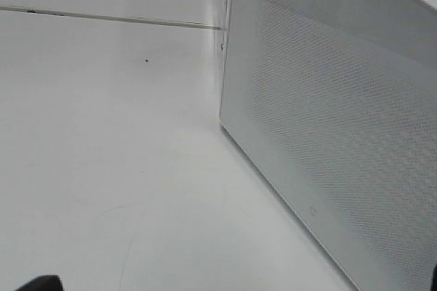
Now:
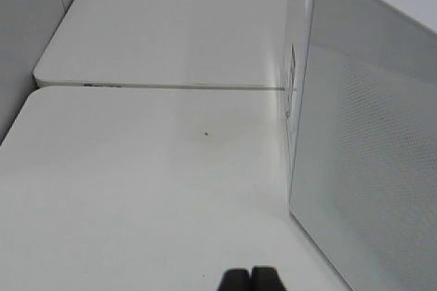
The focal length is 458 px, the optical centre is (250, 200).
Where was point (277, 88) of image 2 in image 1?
[214, 28]
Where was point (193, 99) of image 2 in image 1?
[135, 30]
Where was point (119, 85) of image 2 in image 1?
[62, 14]
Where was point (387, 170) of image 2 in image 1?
[293, 68]
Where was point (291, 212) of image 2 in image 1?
[222, 125]
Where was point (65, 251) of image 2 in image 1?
[12, 149]
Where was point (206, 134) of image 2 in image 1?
[146, 61]
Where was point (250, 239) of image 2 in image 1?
[184, 147]
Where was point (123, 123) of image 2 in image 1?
[66, 46]
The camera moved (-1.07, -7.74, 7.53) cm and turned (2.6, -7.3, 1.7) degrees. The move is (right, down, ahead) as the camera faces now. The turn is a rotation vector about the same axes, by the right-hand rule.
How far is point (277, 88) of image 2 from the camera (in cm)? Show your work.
Same point in image 1: (214, 28)
Lens distortion: small
With the camera's turn undone = (214, 28) rotated by (-2.6, 7.3, -1.7) degrees = (268, 52)
Disparity in y = 52 − 88 = -36 px
Pixels from centre = 52 − 200 = -148 px
Depth = (focal length × move down − pixels from centre × move ahead) / disparity = (458 × (-7.74) − (-148) × 7.53) / (-36) = (-3544.92 − (-1114.44)) / (-36) = -2430.48 / (-36) = 67.5 cm
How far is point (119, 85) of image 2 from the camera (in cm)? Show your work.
Same point in image 1: (62, 14)
Lens distortion: small
With the camera's turn undone = (62, 14) rotated by (-2.6, 7.3, -1.7) degrees = (125, 50)
Disparity in y = 50 − 85 = -35 px
Pixels from centre = 50 − 200 = -150 px
Depth = (focal length × move down − pixels from centre × move ahead) / disparity = (458 × (-7.74) − (-150) × 7.53) / (-35) = (-3544.92 − (-1129.5)) / (-35) = -2415.42 / (-35) = 69.0 cm
